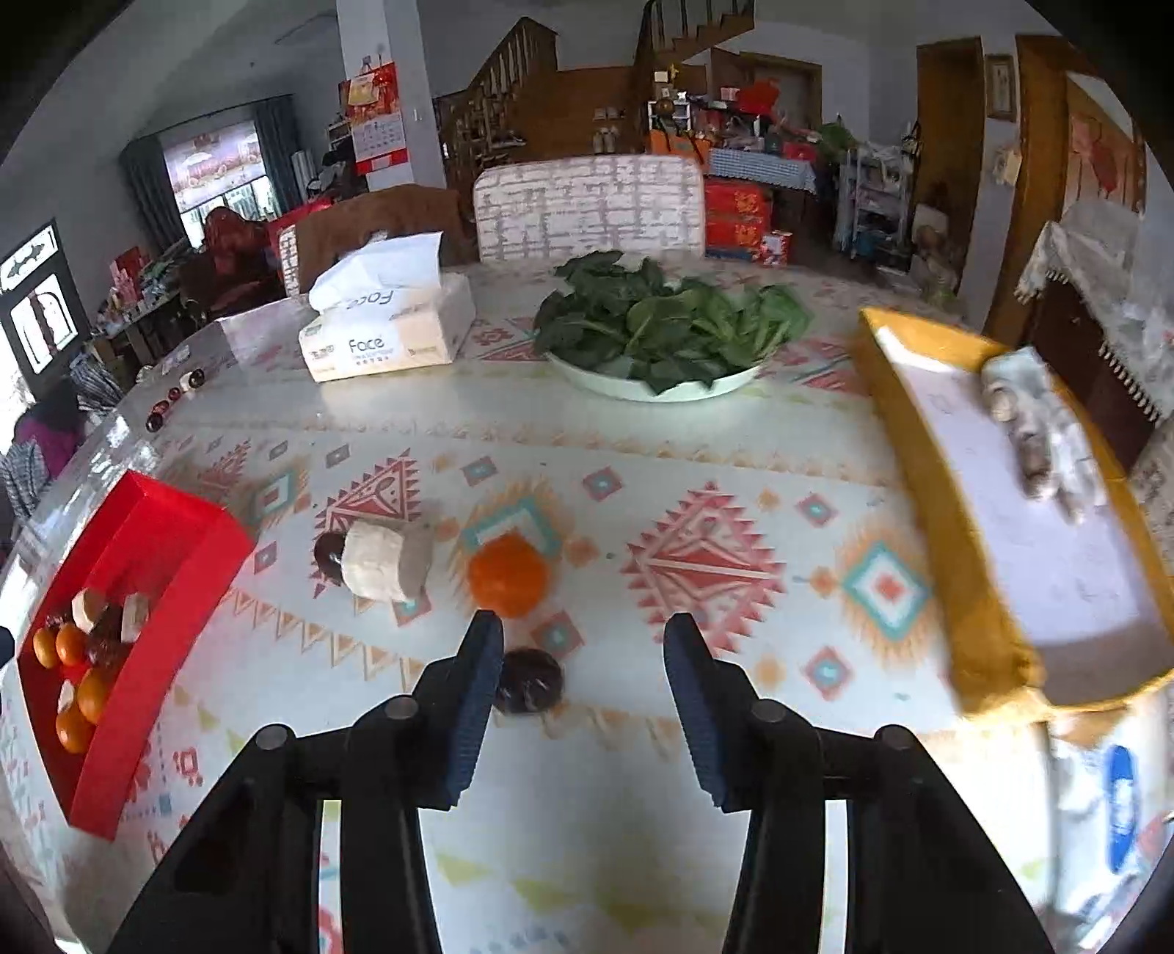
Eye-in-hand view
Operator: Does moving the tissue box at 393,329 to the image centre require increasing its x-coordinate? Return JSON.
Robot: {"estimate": "yes"}
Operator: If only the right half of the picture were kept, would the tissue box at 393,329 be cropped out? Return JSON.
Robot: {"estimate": "yes"}
